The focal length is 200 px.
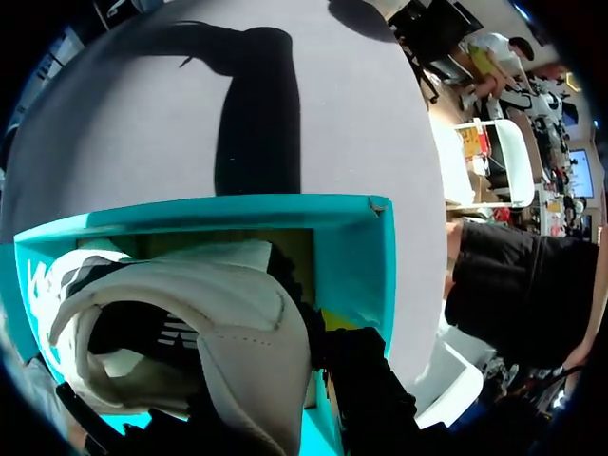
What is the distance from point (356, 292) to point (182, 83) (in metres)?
0.329

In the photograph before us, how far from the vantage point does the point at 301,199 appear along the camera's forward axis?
0.084 metres

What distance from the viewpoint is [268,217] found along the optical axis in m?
0.094

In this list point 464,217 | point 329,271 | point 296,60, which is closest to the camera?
point 329,271

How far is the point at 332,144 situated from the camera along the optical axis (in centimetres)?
23.2

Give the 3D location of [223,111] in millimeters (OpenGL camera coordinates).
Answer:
(-98, 151, -203)

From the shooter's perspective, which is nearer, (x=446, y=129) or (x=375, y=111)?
(x=375, y=111)

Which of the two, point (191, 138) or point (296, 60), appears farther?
point (296, 60)

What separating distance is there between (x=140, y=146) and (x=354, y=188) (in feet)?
0.948

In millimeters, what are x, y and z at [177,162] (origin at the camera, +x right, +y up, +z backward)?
(-148, 83, -194)

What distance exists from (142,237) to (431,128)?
473mm

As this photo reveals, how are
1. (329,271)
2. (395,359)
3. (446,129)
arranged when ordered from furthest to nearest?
(446,129), (395,359), (329,271)

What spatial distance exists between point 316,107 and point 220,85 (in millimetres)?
136

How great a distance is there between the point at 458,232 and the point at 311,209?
605 millimetres

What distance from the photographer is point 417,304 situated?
268 mm

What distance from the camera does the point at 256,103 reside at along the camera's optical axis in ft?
0.692

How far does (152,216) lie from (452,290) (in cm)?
66.3

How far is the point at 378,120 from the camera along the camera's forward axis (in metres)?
0.247

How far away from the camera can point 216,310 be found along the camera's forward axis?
0.063 m

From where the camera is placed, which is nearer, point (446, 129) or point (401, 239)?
point (401, 239)

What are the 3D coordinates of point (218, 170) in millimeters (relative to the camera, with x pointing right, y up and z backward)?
(-94, 70, -206)

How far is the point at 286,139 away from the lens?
22.0 centimetres

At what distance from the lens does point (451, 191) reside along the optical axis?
0.675 m
